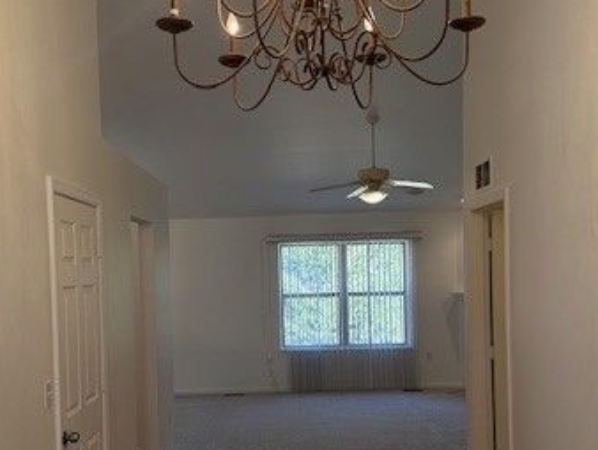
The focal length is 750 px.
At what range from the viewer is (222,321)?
10.6 m

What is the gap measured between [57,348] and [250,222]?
774cm

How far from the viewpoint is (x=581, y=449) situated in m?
2.95

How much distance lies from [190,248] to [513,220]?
7.42 meters

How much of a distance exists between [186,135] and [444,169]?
3030 mm

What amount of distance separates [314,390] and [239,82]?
207 inches

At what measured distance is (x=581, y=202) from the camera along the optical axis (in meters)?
2.97

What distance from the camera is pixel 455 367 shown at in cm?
1047

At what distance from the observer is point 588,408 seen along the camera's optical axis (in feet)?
9.46

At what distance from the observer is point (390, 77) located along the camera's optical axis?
6.39 metres

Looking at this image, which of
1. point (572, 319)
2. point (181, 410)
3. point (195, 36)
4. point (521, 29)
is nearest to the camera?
point (572, 319)

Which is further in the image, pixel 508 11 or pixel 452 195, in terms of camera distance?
pixel 452 195

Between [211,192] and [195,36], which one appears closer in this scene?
[195,36]

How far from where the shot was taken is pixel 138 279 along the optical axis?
17.2 ft

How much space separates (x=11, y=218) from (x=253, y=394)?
8.05 meters

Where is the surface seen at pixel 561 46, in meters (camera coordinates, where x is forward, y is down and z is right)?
(3.18, -0.72, 1.07)

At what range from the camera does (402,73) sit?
6.38 metres

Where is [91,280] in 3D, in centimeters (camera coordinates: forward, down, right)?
(362, 27, -101)

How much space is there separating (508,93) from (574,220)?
105 centimetres

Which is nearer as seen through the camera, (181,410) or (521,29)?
(521,29)

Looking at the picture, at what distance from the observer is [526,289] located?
11.8ft

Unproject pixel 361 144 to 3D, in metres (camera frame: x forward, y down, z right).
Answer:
(7.80, -0.81, 0.64)

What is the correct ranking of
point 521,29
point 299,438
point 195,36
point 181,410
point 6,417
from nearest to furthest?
point 6,417
point 521,29
point 195,36
point 299,438
point 181,410
